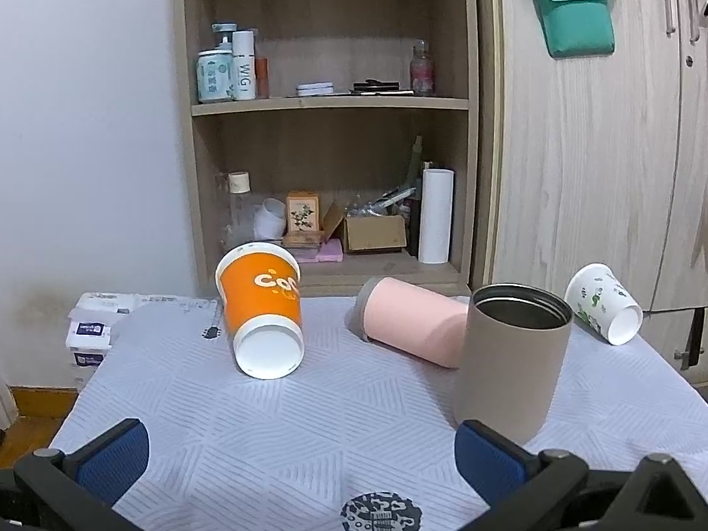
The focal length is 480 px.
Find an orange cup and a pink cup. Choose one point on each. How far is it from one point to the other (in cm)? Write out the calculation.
Orange cup: pixel (256, 276), depth ≈ 45.9 cm
Pink cup: pixel (413, 319), depth ≈ 42.7 cm
Difference in the image plane ≈ 15.0 cm
Depth difference = 45.9 - 42.7 = 3.2 cm
Total distance = √(difference in the image plane² + depth difference²) = √(15.0² + 3.2²) = 15.3 cm
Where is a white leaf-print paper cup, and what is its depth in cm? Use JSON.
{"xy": [595, 294], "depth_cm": 45.9}
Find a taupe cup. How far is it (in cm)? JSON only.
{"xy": [516, 331], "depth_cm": 28.0}
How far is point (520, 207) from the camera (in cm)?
72.1
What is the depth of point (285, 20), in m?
0.890
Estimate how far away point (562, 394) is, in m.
0.378
